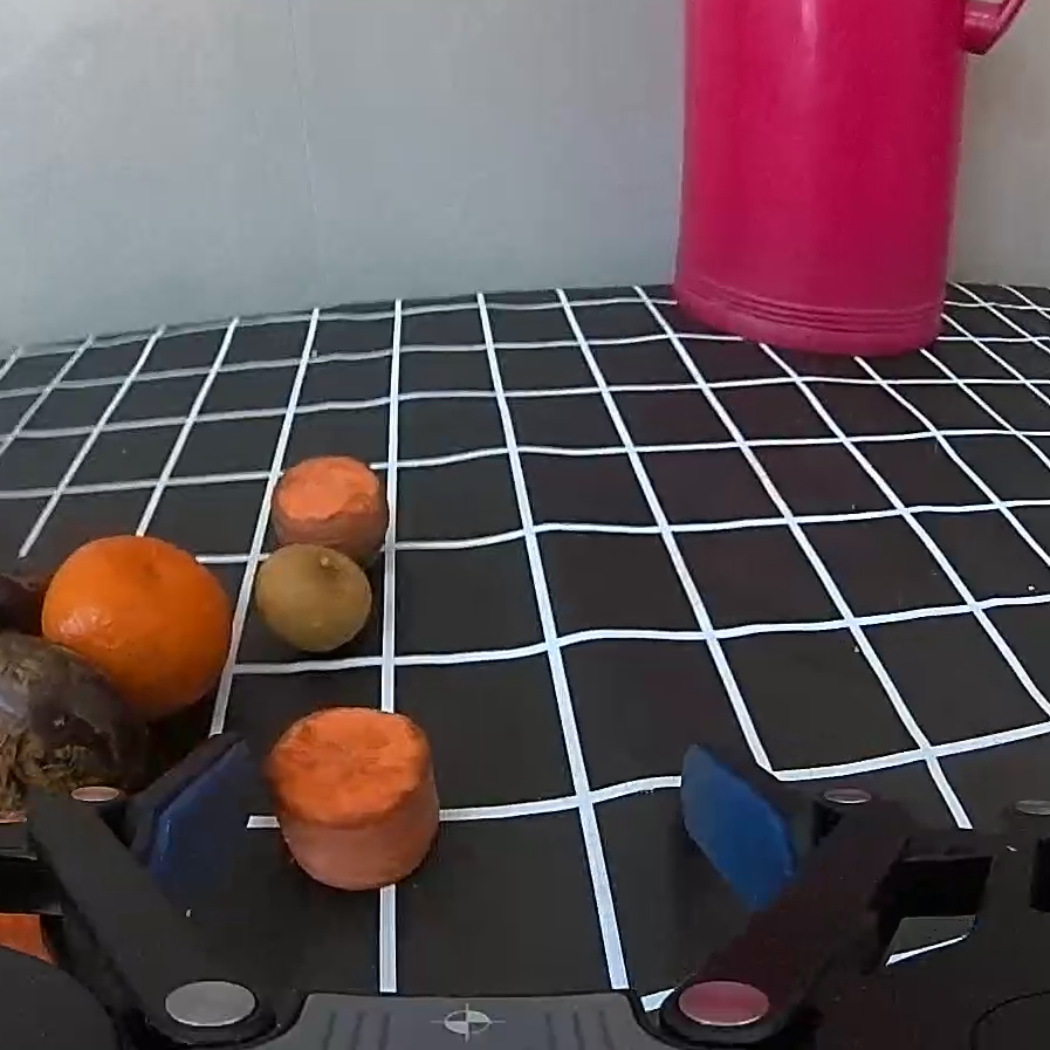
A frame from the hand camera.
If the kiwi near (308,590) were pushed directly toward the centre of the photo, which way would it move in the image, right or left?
right
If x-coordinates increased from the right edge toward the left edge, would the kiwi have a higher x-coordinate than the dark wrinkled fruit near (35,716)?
no
